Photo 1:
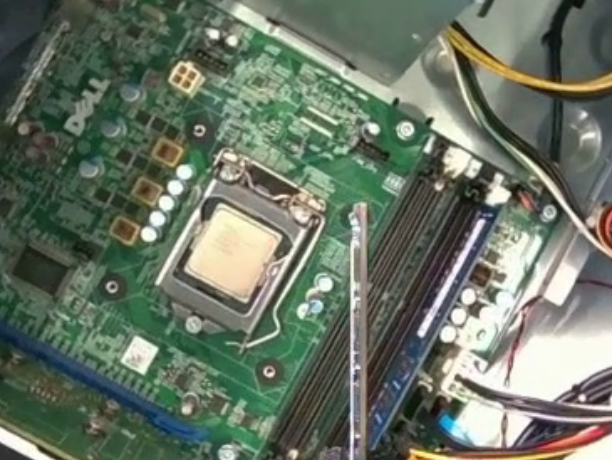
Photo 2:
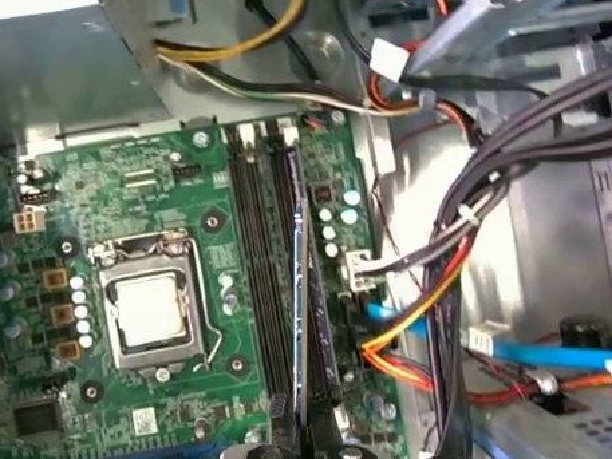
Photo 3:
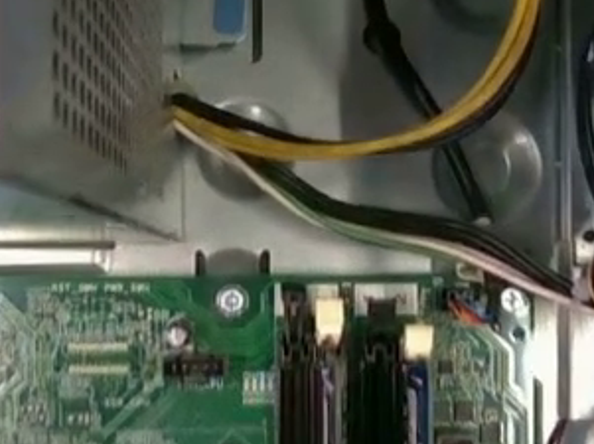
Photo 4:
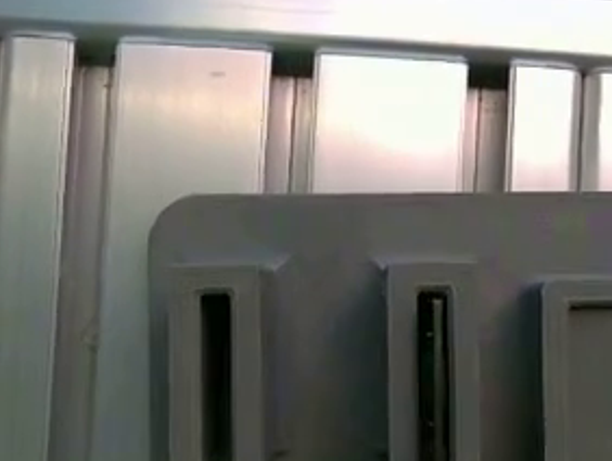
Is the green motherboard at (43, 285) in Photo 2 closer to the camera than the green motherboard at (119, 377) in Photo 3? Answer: nope
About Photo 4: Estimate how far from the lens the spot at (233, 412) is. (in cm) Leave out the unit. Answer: 15.5
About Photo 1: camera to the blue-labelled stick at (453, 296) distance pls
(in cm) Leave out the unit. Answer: 26.5
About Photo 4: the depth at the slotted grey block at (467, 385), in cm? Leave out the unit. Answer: 14.2
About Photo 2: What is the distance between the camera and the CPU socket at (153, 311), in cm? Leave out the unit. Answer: 26.3
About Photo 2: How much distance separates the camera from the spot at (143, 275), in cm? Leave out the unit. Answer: 26.3
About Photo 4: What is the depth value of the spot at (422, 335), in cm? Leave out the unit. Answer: 14.9
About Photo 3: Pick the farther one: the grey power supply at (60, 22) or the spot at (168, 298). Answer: spot at (168, 298)
